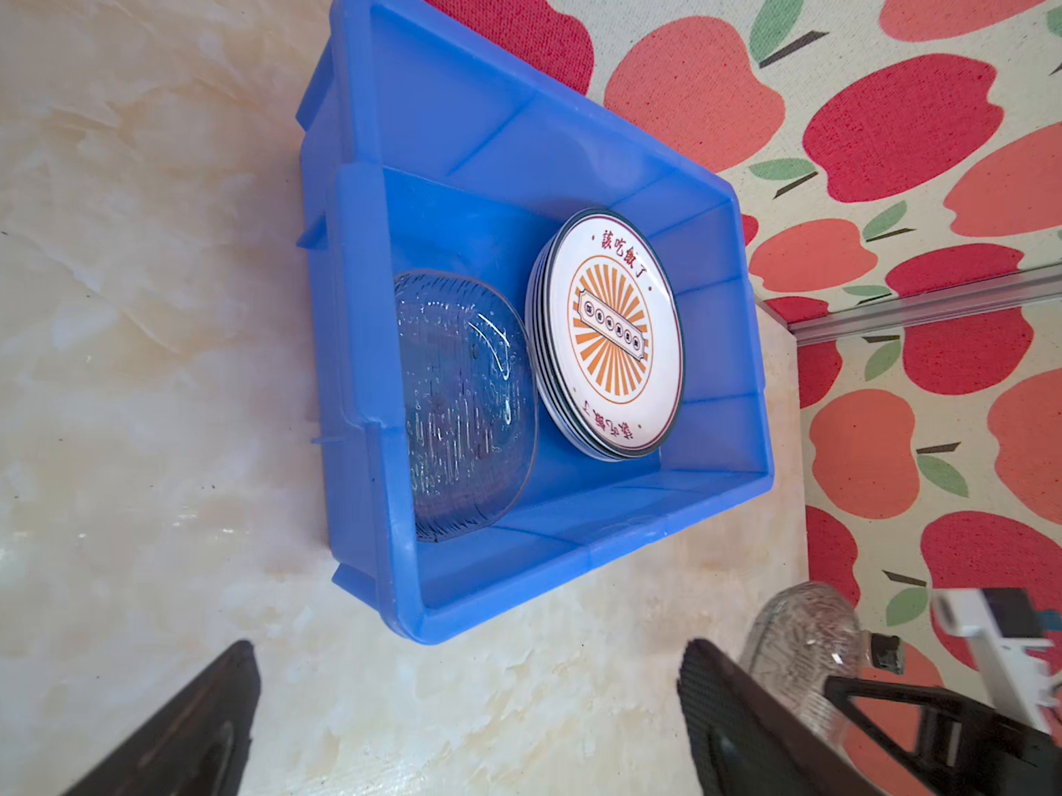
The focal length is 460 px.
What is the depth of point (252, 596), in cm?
21.8
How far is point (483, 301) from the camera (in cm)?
29.4
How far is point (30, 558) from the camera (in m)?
0.173
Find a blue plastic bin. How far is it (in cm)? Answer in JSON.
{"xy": [451, 154], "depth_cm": 28.3}
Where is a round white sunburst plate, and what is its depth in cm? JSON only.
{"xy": [606, 321], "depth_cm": 36.3}
